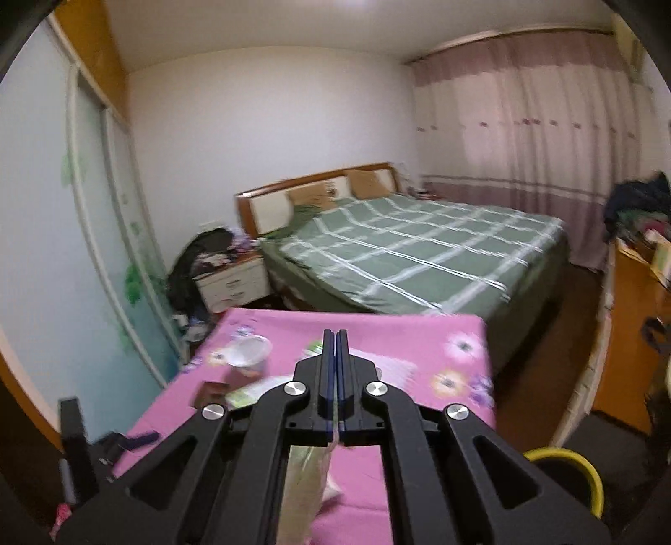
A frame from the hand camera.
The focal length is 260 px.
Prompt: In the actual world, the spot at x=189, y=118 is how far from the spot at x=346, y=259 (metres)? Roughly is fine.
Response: 2.0 m

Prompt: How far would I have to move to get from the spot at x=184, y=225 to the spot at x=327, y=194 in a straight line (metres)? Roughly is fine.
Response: 1.4 m

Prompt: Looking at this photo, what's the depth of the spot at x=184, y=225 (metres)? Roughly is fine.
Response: 2.1 m

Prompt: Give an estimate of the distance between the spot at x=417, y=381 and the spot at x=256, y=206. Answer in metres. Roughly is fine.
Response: 2.3 m

